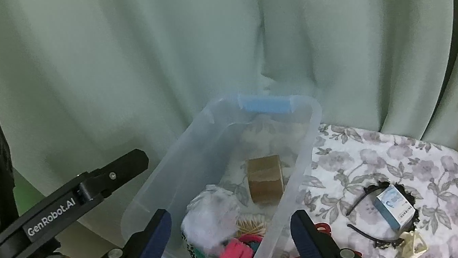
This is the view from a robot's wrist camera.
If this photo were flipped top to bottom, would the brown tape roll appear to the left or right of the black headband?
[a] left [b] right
a
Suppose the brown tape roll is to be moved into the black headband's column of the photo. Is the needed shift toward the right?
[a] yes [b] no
a
